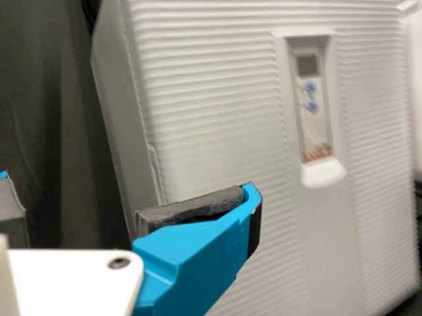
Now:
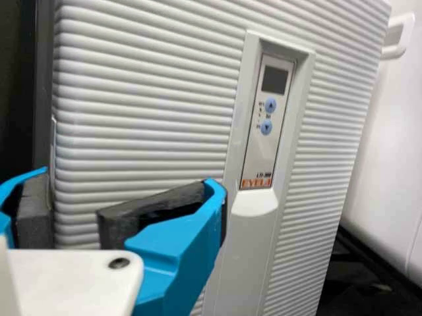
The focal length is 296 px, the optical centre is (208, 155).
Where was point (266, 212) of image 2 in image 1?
[336, 179]
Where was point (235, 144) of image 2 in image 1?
[290, 127]
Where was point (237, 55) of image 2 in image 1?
[270, 57]
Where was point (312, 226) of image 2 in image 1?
[384, 184]
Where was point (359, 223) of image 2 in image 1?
out of view
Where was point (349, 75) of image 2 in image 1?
[373, 40]
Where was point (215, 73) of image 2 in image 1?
[256, 76]
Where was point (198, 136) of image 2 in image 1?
[257, 129]
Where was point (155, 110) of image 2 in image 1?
[220, 118]
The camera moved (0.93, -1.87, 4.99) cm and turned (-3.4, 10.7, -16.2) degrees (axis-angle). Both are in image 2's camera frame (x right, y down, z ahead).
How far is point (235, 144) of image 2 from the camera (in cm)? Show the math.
Same point in image 1: (290, 127)
Lens distortion: small
Corrected for the turn = (290, 127) rotated by (3.4, -10.7, 16.2) degrees = (241, 126)
Disparity in y = 126 - 144 = -18 px
Pixels from centre = 126 - 155 = -29 px
Depth = (focal length * move down - pixels from centre * move ahead) / disparity = (296 * (-1.87) - (-29) * 4.99) / (-18) = (-553.52 - (-144.71)) / (-18) = -408.81 / (-18) = 22.7 cm
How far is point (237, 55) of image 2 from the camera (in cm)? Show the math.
Same point in image 1: (270, 57)
Lens distortion: small
Corrected for the turn = (270, 57) rotated by (3.4, -10.7, 16.2) degrees = (242, 54)
Disparity in x = 242 - 237 = 5 px, too small to triangulate
Depth by eye: about 20.9 cm
